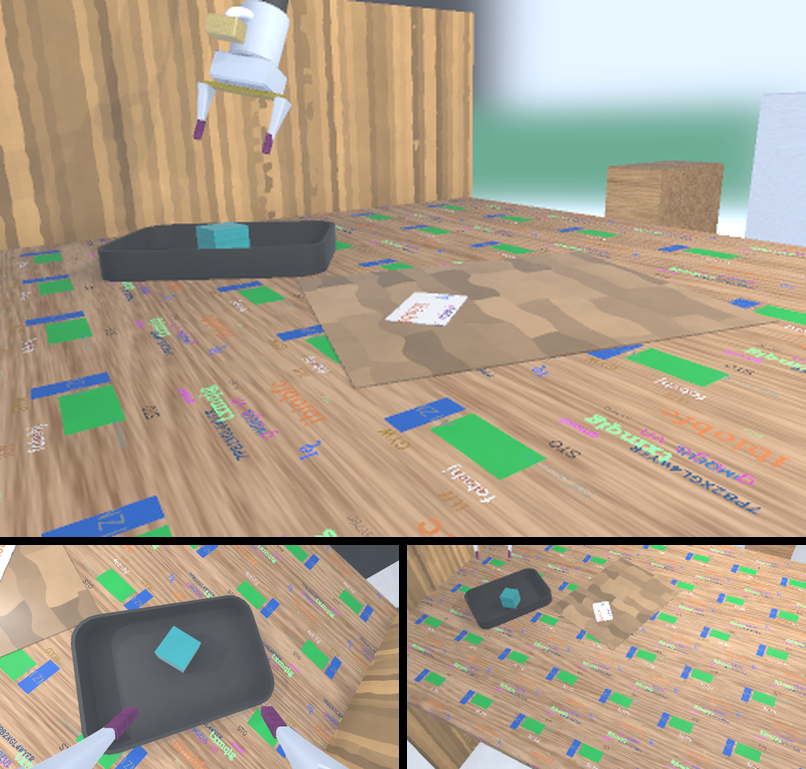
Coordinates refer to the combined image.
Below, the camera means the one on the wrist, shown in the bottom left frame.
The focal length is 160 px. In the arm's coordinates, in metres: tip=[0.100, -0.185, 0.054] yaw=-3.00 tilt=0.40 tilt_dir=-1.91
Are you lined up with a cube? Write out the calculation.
Cube: pixel (177, 648)
Going straight down, the gripper lands at: (189, 698)
Error right in the picture ≈ -0.021 m
Error up in the picture ≈ 0.068 m
Picture right, in the arm's axes = (cos(yaw), sin(yaw)) = (cos(-3.00), sin(-3.00)) = (-0.990, -0.141)
Picture up, in the arm's axes = (-sin(yaw), cos(yaw)) = (0.141, -0.990)
Move = error right × picture right + error up × picture up = -0.021 × (-0.990, -0.141) + 0.068 × (0.141, -0.990) = (0.030, -0.064) m
New position = tip + move = (0.100, -0.185) + (0.030, -0.064) = (0.130, -0.249) m
Length of the move = √(0.030² + (-0.064)²) = 0.071 m
Lined up (within 0.02 m)? 0.071 ≥ 0.02, so no
